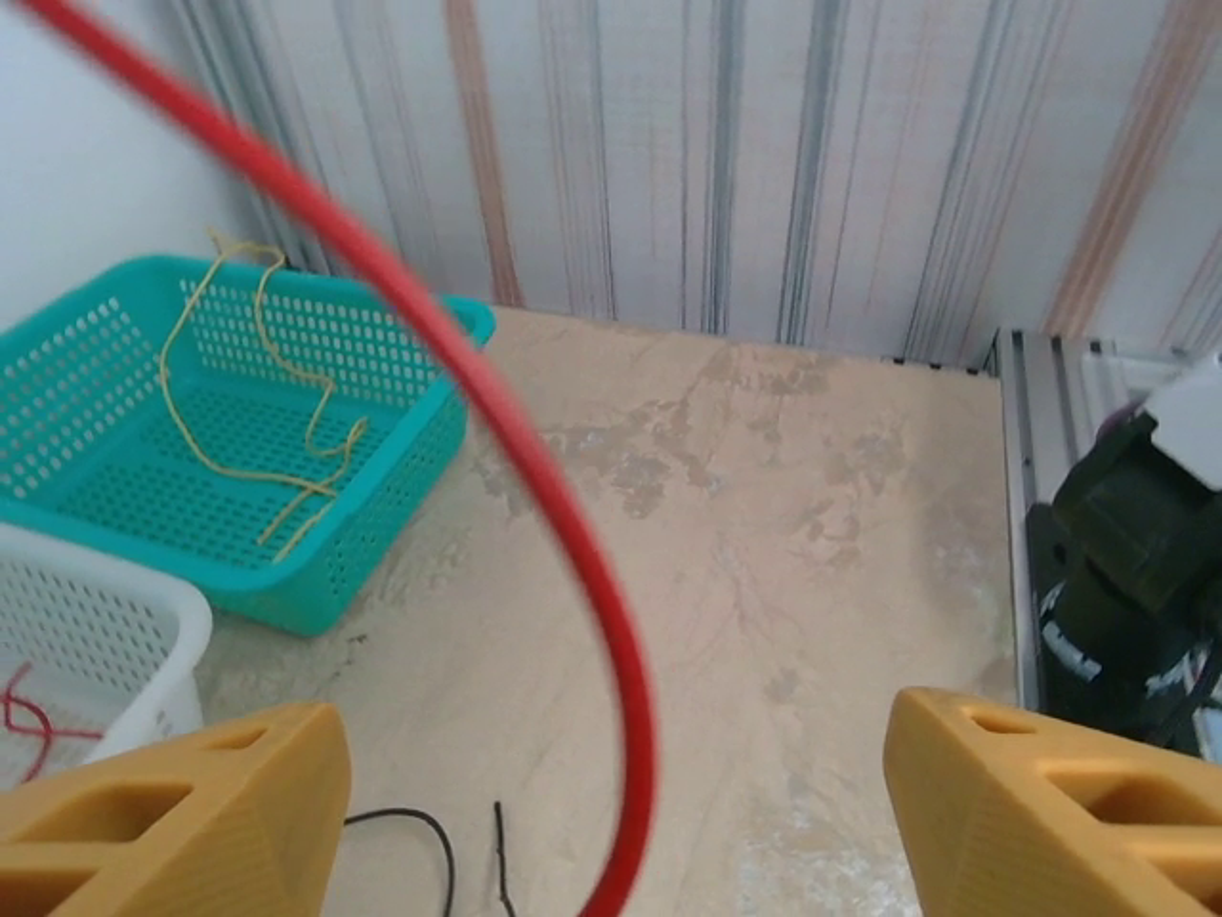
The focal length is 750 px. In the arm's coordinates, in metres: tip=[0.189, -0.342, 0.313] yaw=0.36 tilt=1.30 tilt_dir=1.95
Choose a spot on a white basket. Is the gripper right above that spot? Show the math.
White basket: pixel (111, 631)
Where the gripper would land: below the image
Offset right in the image ≈ -0.280 m
Offset up in the image ≈ 0.178 m
Image right, in the arm's axes = (cos(yaw), sin(yaw)) = (cos(0.36), sin(0.36)) = (0.936, 0.352)
Image up, in the arm's axes = (-sin(yaw), cos(yaw)) = (-0.352, 0.936)
Move = offset right × image right + offset up × image up = -0.280 × (0.936, 0.352) + 0.178 × (-0.352, 0.936) = (-0.325, 0.068) m
Goal = tip + move = (0.189, -0.342) + (-0.325, 0.068) = (-0.136, -0.274) m
Length of the move = √((-0.325)² + 0.068²) = 0.332 m
Lined up (within 0.02 m)? 0.332 ≥ 0.02, so no
